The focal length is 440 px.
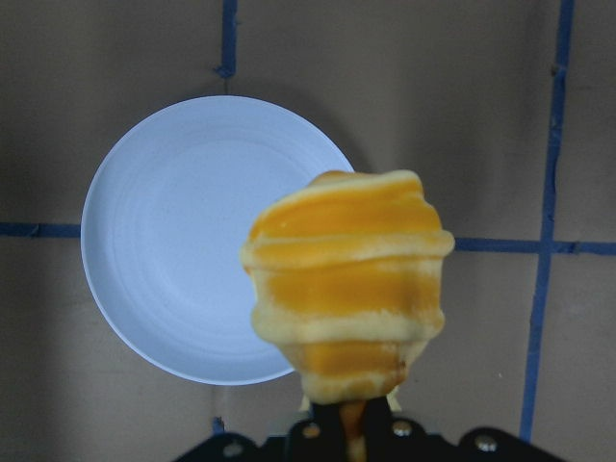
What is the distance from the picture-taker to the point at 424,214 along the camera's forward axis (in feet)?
0.468

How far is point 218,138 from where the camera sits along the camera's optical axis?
1.034 feet

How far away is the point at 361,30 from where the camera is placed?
1.041 ft

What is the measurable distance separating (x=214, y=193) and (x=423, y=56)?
181mm

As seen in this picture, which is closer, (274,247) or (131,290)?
(274,247)

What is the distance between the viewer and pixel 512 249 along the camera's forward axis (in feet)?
1.120

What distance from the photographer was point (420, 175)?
0.331 meters

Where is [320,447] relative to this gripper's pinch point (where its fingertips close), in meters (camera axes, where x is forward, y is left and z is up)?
(-0.053, 0.009, 0.007)

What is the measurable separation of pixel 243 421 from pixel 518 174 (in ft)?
0.932

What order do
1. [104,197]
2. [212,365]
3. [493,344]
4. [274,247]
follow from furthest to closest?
[493,344] > [212,365] > [104,197] > [274,247]

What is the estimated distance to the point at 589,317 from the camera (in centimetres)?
35.1

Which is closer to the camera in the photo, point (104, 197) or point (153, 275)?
point (104, 197)

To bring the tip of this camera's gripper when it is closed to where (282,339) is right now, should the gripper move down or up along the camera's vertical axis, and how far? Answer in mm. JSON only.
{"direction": "up", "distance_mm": 27}

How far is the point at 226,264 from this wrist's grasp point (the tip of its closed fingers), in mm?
189

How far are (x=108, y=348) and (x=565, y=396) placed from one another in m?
0.363

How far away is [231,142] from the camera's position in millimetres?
317

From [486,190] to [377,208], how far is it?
0.735ft

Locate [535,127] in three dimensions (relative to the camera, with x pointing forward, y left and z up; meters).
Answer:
(0.331, -0.165, 0.075)

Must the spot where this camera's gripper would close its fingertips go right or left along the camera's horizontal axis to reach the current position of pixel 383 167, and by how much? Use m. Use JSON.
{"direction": "right", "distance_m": 0.041}

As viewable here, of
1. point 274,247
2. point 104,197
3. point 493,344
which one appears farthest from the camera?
point 493,344

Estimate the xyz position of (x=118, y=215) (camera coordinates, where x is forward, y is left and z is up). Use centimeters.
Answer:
(31.5, 13.8, 0.9)

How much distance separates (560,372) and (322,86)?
29.2cm

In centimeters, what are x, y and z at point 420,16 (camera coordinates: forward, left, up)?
(31.8, -7.6, 15.1)

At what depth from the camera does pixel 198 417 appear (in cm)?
34.7

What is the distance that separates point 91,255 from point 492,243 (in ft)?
0.952

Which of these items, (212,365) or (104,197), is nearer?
(104,197)

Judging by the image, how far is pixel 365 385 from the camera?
0.135m
